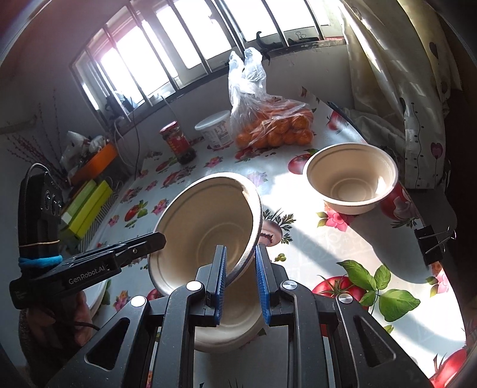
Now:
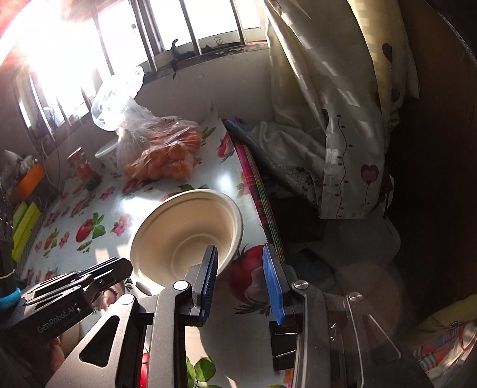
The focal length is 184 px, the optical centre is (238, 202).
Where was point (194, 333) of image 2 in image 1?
[367, 248]
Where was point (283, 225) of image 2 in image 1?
hidden
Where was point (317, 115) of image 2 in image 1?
[396, 103]
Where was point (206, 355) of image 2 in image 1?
[381, 263]
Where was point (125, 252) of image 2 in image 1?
[269, 201]
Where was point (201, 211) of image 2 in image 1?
[351, 158]
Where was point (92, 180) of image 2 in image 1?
[187, 153]
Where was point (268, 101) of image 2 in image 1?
[348, 91]
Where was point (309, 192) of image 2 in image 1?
hidden
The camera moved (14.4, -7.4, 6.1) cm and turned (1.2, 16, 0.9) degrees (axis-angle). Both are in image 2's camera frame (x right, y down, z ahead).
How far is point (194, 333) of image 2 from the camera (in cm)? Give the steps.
In image 1: (367, 248)
Lens distortion: too large to triangulate
Estimated depth ≈ 14.5 cm
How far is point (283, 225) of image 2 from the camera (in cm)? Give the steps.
In image 1: hidden, so can't triangulate
Estimated depth ≈ 46.5 cm
